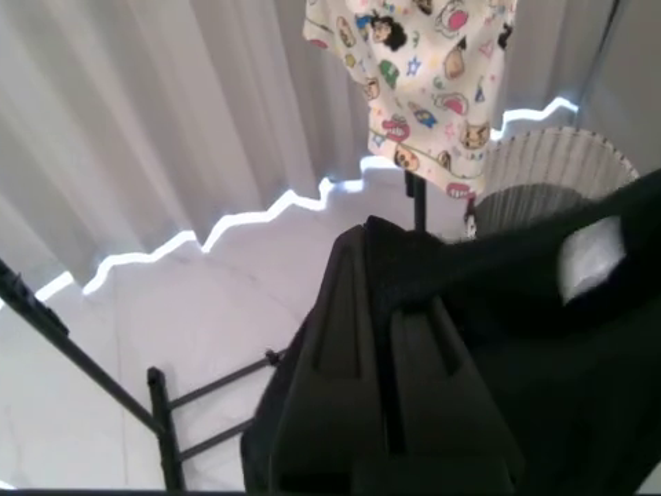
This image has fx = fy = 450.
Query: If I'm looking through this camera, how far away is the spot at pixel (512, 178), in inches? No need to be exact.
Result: 41
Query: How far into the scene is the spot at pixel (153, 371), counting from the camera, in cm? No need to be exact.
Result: 117
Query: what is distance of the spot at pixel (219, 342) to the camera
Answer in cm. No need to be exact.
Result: 124
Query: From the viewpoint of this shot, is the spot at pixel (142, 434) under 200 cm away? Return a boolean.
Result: True
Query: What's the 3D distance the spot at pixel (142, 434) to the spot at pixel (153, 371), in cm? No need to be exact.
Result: 16
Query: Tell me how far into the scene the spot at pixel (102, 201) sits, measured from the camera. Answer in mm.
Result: 1274
